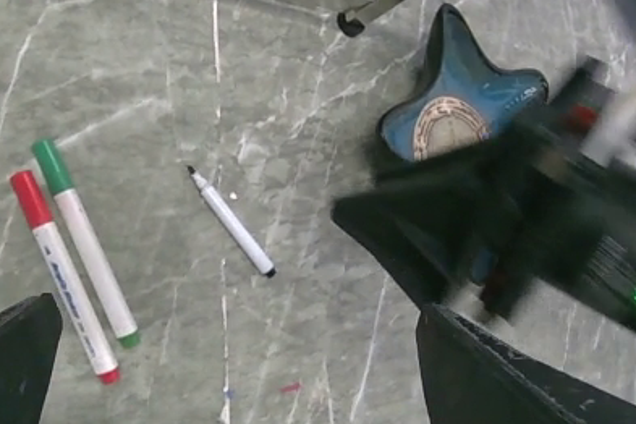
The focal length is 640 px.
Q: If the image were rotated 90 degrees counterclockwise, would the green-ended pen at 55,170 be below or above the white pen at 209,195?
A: below
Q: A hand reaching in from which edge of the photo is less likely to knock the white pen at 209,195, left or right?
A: right
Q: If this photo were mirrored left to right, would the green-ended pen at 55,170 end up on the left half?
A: no
